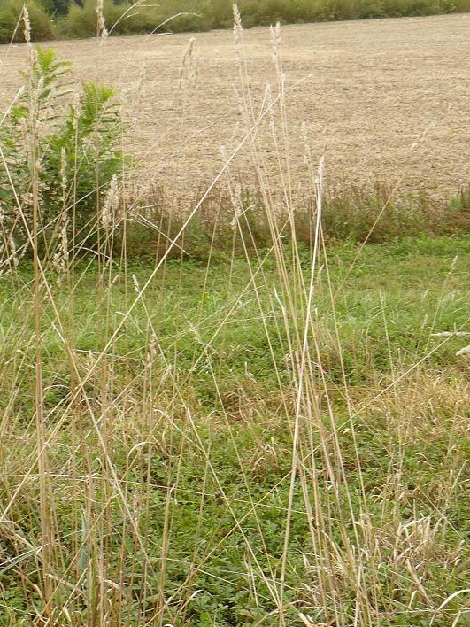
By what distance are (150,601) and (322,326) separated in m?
2.10

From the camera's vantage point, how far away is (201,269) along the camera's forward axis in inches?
268

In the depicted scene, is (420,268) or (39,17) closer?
(420,268)

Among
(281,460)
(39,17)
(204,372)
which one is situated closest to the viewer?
(281,460)

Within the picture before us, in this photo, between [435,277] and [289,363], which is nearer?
[289,363]

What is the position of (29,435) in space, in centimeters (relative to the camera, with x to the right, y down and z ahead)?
(-82, 49, 354)

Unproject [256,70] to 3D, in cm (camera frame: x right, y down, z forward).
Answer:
(45, -499, 1865)

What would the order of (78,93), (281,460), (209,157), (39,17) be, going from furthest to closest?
1. (39,17)
2. (209,157)
3. (281,460)
4. (78,93)

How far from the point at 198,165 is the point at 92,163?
3.73 metres

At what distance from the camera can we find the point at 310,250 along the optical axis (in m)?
7.18

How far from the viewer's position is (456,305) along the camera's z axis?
5.26 m

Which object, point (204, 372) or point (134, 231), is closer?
point (204, 372)

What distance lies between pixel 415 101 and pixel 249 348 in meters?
11.6

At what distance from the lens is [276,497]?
10.1 feet

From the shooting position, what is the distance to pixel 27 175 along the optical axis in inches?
251

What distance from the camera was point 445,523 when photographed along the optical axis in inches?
104

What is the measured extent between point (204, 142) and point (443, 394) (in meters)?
8.52

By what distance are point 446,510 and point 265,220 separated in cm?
451

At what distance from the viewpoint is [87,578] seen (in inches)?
83.3

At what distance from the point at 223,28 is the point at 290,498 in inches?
1019

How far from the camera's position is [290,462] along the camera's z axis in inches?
131

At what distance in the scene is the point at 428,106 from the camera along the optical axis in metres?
14.8

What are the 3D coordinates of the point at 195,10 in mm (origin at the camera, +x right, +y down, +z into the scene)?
(-1063, -8200, 24785)
